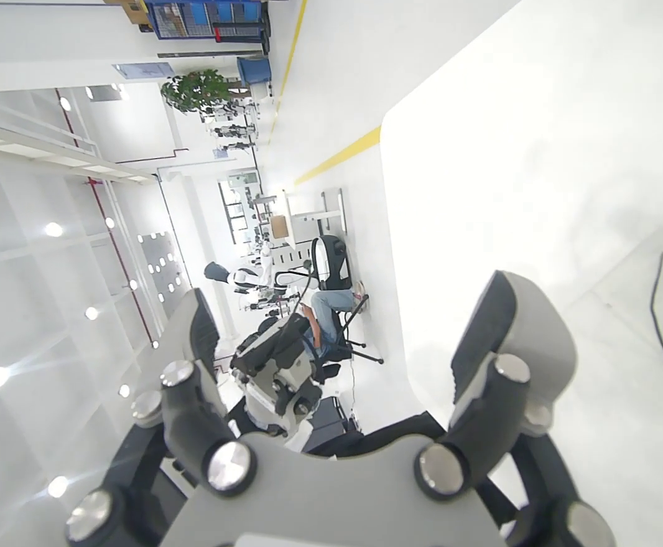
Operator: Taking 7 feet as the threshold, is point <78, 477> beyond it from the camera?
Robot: Yes
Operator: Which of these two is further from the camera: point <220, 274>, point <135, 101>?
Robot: Point <135, 101>
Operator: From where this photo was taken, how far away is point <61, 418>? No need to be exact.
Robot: 13 feet
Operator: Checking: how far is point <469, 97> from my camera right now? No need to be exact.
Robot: 1 foot
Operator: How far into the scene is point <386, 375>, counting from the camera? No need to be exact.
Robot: 9 feet
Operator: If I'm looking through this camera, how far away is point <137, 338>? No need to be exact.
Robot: 20 feet
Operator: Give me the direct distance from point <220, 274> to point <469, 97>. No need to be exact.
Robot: 10 feet
